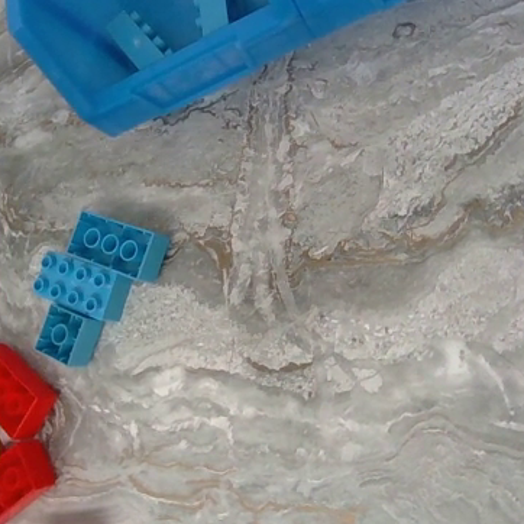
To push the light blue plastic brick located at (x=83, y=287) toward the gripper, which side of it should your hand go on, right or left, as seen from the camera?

left

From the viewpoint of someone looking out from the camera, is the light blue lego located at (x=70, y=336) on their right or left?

left

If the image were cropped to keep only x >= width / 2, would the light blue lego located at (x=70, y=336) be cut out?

yes

